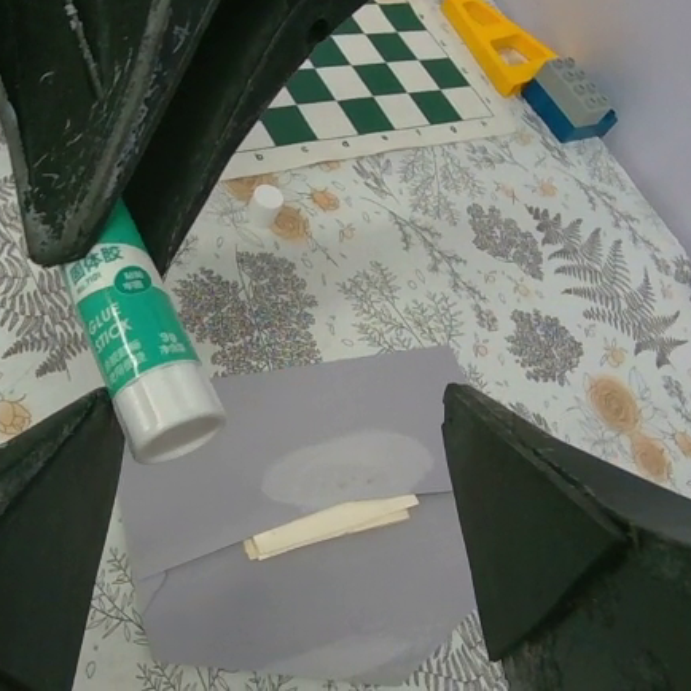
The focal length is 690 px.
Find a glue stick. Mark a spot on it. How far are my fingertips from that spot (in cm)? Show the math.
Where the fingertips would meet: pixel (281, 401), depth ≈ 14.9 cm
Glue stick: pixel (167, 408), depth ≈ 12.5 cm
Forward = object depth - fingertip depth = 12.5 - 14.9 = -2.4 cm
Right of the fingertips ≈ -2.0 cm
Down from the fingertips ≈ -0.2 cm
Distance = sqrt(forward^2 + right^2 + down^2) = sqrt((-2.4)^2 + (-2.0)^2 + (-0.2)^2) = 3.1 cm
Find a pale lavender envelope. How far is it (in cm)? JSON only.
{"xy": [341, 610], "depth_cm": 33.1}
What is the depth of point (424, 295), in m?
0.458
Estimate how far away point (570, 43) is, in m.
0.655
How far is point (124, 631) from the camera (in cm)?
29.8
